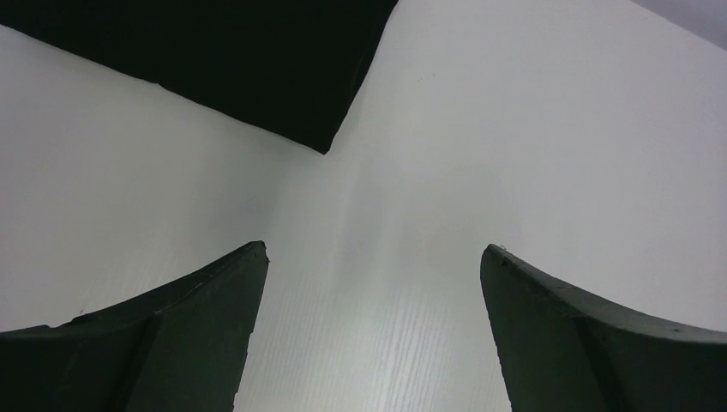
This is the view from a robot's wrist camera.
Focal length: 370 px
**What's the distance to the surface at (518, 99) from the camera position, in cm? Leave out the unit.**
39.0

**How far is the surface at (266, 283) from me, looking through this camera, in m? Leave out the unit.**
0.298

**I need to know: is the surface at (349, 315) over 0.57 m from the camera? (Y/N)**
N.

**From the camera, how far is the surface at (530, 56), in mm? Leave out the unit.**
404

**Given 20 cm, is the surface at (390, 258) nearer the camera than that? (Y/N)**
N.

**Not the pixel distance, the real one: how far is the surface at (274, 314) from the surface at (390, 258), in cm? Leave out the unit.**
10.7

